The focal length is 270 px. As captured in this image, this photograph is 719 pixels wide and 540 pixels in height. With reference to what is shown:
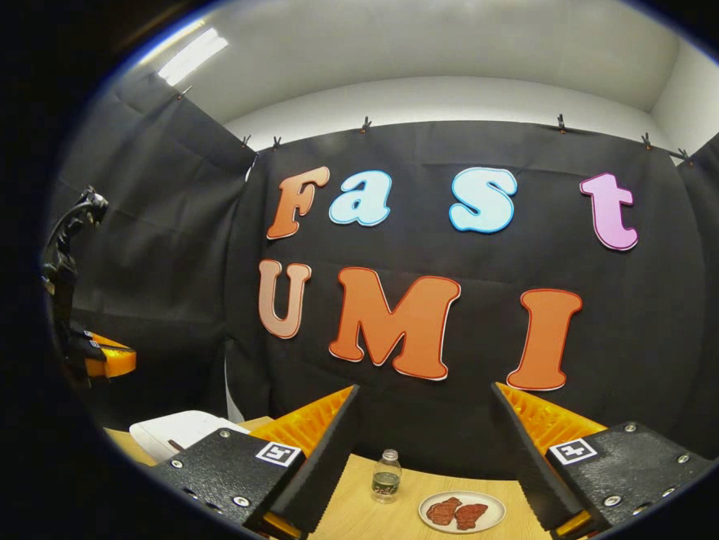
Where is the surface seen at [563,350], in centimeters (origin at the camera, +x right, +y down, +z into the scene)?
(47.6, 23.1, 45.5)

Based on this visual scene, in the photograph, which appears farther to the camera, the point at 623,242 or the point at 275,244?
the point at 275,244

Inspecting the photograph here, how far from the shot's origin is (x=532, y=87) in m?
1.196

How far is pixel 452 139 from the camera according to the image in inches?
28.14

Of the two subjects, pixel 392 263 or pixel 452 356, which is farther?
pixel 392 263

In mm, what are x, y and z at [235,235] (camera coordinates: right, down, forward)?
(-496, -146, 931)

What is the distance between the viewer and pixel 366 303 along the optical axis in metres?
0.712

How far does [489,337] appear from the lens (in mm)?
553

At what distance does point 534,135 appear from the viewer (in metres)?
0.594

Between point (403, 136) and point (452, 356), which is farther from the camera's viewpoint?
point (403, 136)

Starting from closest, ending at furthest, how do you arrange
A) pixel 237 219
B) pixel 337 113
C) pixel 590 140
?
pixel 590 140
pixel 237 219
pixel 337 113

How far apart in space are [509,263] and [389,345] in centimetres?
39.6

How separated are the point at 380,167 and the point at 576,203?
2.032 ft

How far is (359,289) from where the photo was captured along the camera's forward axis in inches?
28.63

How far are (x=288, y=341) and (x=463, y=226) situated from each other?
2.207 feet

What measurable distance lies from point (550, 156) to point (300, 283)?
903 millimetres

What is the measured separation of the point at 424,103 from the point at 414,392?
1772mm

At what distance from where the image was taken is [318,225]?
0.846 metres

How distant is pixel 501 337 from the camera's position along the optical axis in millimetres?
539

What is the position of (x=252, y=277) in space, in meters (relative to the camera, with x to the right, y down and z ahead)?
(-0.406, 0.030, 0.919)

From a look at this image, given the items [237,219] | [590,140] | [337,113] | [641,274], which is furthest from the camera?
[337,113]

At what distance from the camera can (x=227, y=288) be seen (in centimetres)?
90.6

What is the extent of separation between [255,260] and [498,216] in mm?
837
